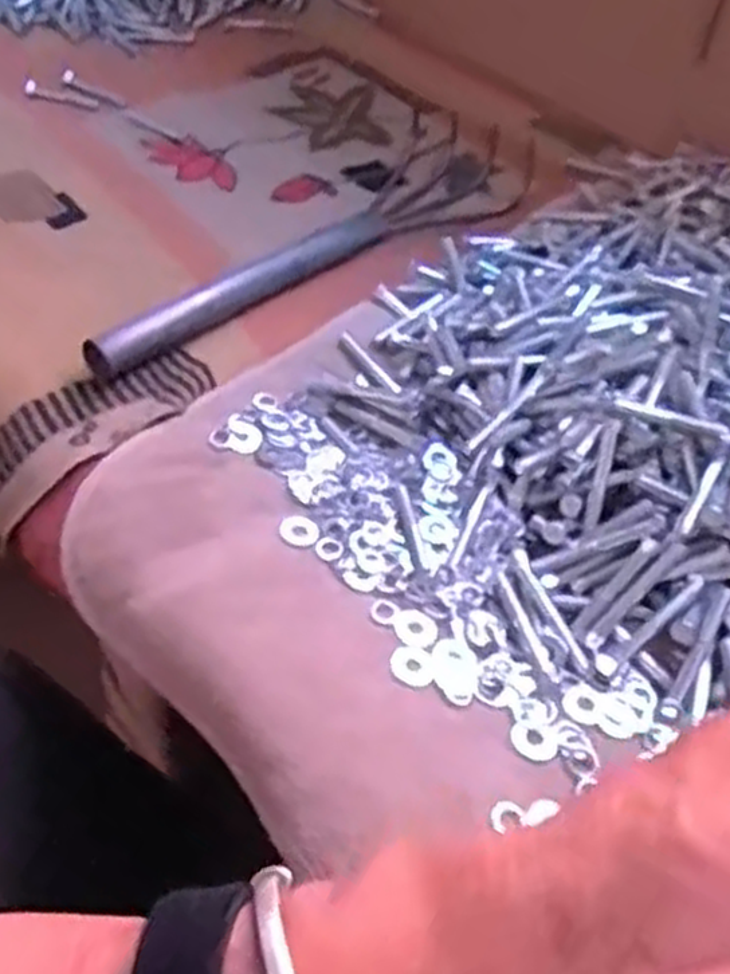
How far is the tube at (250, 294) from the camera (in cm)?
55.6
